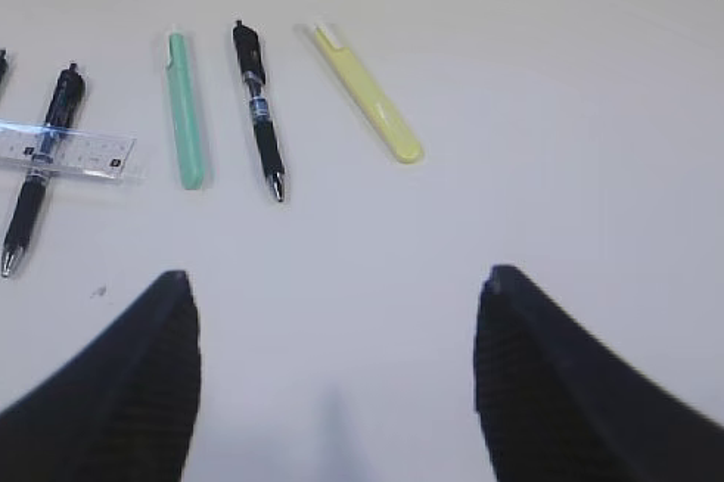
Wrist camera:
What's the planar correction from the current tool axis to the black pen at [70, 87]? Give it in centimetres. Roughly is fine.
Left: 15 cm and down: 8 cm
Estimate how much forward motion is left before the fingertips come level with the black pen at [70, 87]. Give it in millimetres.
315 mm
